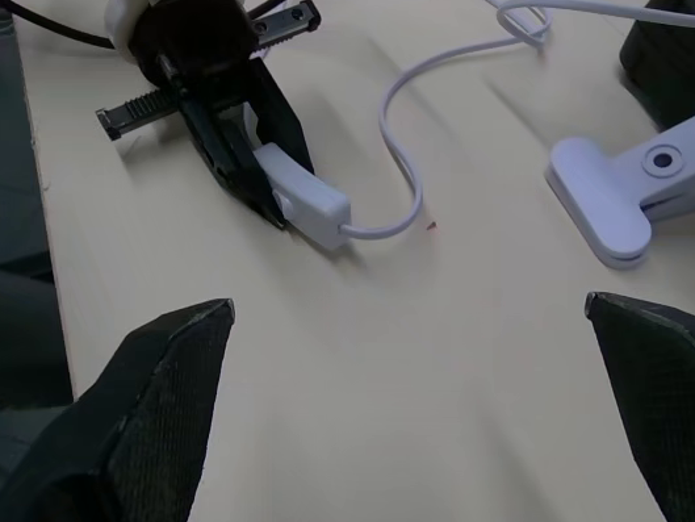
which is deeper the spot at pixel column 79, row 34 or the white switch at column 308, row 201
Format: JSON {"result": "spot at pixel column 79, row 34"}
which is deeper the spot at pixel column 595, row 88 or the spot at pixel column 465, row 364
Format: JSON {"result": "spot at pixel column 595, row 88"}
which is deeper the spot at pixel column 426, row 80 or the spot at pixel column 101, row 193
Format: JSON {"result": "spot at pixel column 426, row 80"}
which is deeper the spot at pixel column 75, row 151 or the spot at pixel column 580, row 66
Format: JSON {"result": "spot at pixel column 580, row 66"}
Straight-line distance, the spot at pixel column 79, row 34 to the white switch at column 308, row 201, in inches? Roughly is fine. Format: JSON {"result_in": 7}
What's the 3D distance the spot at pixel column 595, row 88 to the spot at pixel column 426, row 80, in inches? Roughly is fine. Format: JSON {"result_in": 4}
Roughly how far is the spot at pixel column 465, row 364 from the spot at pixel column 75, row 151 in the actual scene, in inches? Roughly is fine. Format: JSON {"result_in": 8}
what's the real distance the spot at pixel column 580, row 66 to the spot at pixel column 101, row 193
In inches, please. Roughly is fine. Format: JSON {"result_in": 12}
